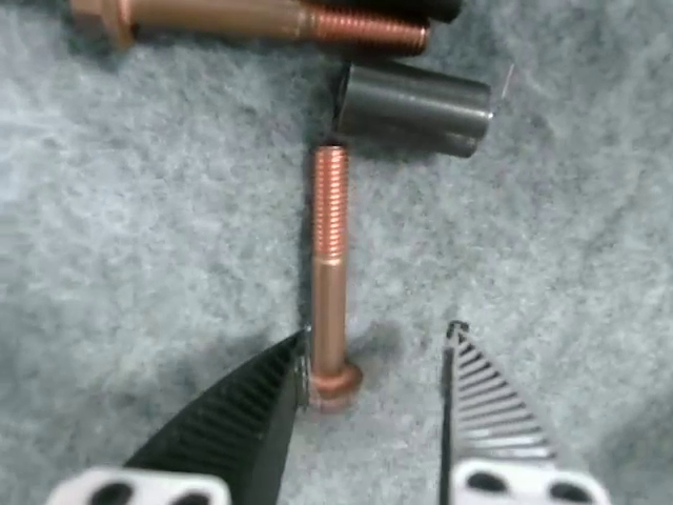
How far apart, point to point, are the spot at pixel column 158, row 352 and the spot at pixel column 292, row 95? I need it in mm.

Somewhere around 85 millimetres.

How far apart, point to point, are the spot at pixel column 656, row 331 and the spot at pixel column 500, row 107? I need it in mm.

Somewhere around 96 millimetres.

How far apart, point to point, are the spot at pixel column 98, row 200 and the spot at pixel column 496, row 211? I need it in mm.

Somewhere around 107 millimetres.

